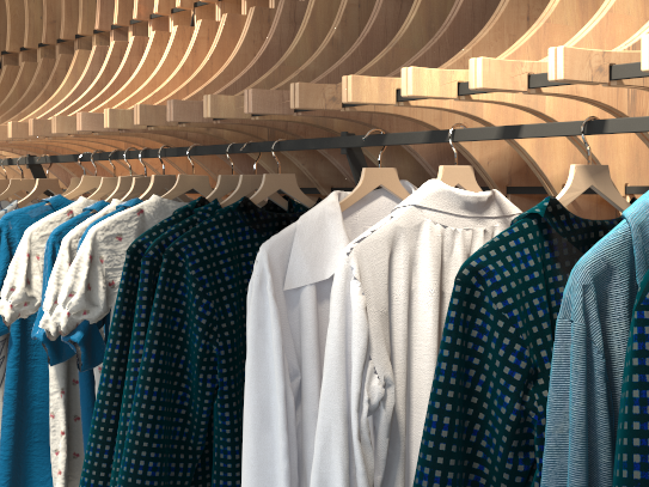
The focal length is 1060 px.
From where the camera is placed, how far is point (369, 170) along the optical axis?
7.40 ft

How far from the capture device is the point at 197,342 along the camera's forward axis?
2.41 m

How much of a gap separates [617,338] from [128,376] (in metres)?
1.29

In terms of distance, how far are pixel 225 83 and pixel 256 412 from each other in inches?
70.7

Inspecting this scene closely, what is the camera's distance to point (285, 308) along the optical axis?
2.14 metres

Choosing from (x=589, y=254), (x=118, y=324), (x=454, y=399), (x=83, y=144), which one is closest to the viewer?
(x=589, y=254)

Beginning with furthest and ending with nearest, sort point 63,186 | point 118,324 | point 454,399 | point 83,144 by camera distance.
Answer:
point 63,186 → point 83,144 → point 118,324 → point 454,399

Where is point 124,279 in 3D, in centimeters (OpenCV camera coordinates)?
(-48, 8, 255)

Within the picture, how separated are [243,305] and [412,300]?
0.59 meters

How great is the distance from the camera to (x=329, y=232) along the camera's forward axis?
217 centimetres

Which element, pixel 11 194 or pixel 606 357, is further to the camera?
pixel 11 194

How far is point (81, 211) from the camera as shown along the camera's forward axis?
10.5ft

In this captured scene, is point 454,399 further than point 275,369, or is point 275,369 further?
point 275,369

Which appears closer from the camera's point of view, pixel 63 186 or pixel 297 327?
pixel 297 327

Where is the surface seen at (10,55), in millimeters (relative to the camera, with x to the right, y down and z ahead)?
(-1691, -1012, 5717)

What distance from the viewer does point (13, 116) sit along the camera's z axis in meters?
4.93

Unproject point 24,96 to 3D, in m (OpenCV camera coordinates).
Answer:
(-1.45, -0.71, 5.14)

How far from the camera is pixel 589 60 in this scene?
1.73m

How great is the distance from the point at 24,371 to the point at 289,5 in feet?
4.81

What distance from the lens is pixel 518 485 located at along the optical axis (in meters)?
1.69

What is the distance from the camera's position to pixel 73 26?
5066 mm

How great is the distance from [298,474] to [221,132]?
1.34 meters

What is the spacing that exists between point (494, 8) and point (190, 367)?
1286mm
